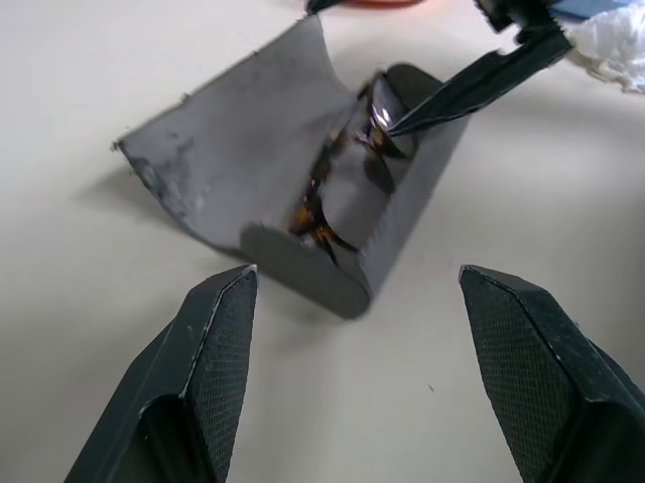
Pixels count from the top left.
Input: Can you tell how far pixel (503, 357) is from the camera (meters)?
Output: ~0.080 m
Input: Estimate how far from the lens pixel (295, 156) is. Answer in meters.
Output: ~0.212 m
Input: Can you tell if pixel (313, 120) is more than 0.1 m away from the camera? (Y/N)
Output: Y
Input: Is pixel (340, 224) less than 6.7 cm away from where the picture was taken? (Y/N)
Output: N
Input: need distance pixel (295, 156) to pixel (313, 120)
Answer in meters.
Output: ~0.031 m
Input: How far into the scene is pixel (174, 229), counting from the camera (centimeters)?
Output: ~17.4 cm
